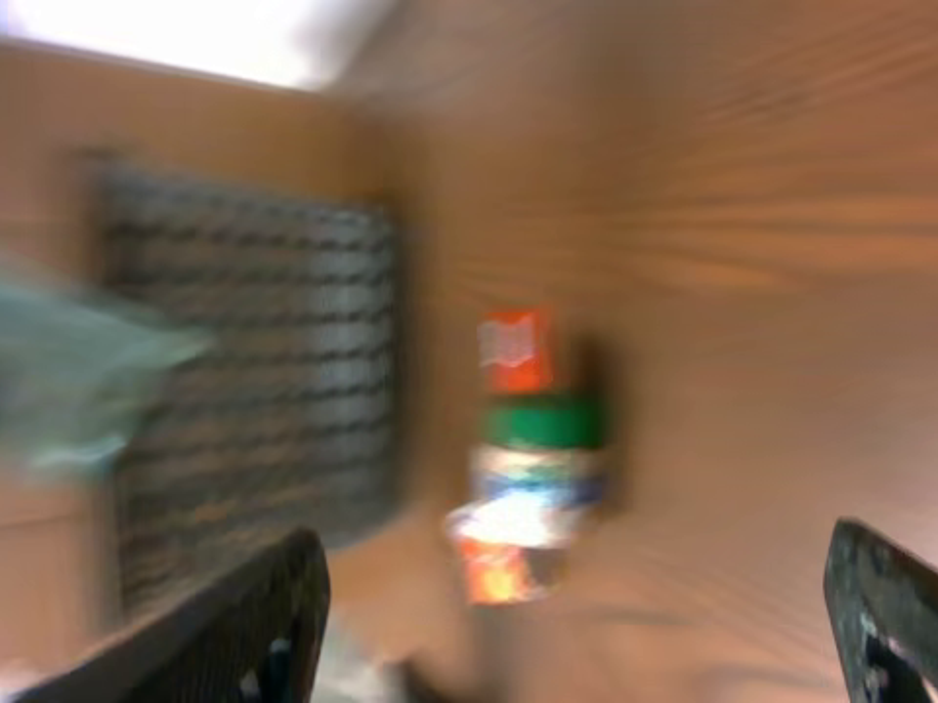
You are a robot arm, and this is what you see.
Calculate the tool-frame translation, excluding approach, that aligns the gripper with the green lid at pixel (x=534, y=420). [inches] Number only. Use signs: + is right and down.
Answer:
(-0.8, 4.7)
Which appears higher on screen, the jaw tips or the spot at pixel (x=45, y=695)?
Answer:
the jaw tips
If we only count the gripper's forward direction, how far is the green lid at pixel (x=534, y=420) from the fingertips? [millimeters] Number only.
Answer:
245
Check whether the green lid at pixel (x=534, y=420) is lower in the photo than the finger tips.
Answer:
no
